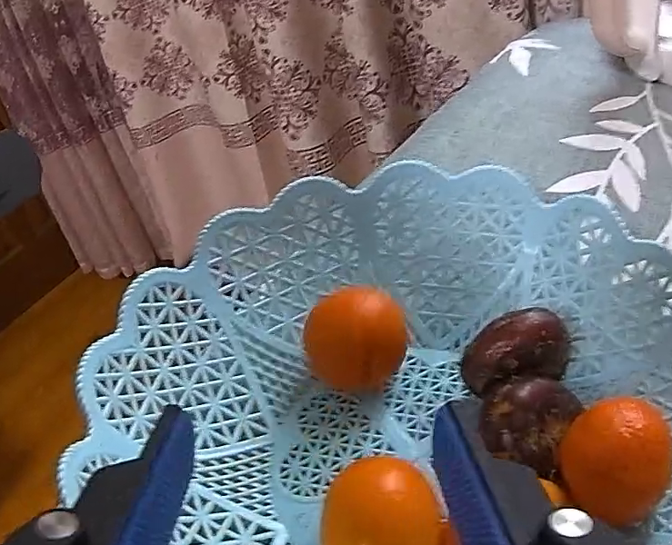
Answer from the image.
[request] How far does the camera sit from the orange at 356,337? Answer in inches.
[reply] 8.0 in
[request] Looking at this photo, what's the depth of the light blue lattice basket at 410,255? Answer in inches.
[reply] 9.5 in
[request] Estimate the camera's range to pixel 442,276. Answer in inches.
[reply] 9.4 in
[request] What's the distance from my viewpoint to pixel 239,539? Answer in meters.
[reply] 0.172 m
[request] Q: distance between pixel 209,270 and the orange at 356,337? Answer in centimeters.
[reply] 6.6 cm
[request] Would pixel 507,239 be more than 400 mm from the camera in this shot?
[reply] nope
